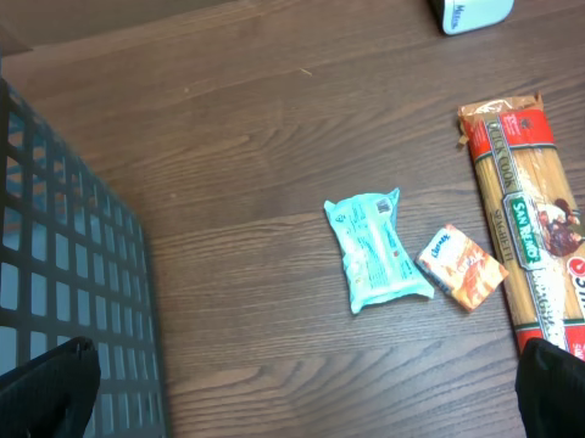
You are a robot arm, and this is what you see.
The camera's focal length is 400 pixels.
fingertips → the basket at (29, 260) (cm)	22
the teal packet lateral side relative to the gripper	right
gripper advance to level with the teal packet (cm)	26
